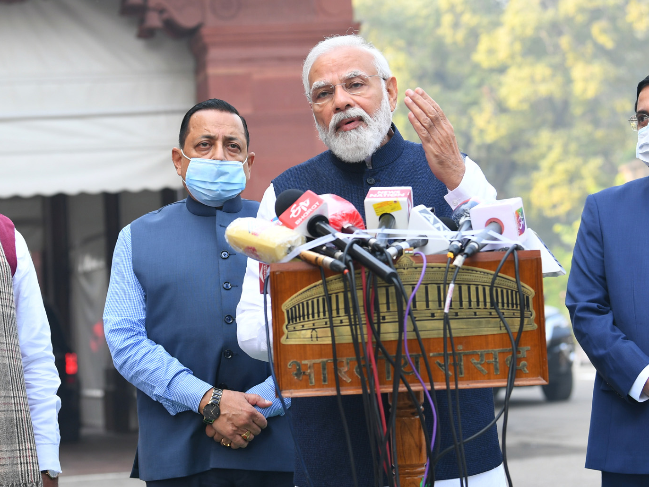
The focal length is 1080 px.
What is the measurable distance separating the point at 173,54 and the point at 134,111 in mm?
657

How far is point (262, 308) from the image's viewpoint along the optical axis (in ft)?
9.68

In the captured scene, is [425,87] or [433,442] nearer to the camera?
[433,442]

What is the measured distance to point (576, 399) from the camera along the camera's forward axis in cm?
1580

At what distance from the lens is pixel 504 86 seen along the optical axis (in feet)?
125

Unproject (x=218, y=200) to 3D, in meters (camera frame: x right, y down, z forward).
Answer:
(-0.39, -0.16, 3.98)

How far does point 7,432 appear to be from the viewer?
3230mm

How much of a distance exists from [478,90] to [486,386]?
3856cm

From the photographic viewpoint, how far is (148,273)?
152 inches

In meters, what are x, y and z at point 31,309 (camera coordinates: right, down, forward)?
(-0.96, 0.22, 3.53)

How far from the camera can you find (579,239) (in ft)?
12.7

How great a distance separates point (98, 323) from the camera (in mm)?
13986

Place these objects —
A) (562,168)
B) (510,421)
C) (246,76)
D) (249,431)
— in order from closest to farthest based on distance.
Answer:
(249,431)
(246,76)
(510,421)
(562,168)

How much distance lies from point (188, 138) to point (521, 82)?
3439 centimetres

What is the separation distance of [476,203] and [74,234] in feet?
40.3

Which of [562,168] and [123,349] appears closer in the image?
[123,349]

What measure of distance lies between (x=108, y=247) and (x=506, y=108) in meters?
28.4

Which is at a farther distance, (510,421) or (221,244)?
(510,421)

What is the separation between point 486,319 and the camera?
241cm

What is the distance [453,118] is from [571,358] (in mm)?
25847

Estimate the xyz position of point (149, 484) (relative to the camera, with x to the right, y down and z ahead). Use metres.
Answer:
(-0.60, 0.83, 3.72)

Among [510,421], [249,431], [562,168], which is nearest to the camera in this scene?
[249,431]

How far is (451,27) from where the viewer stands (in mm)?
42039
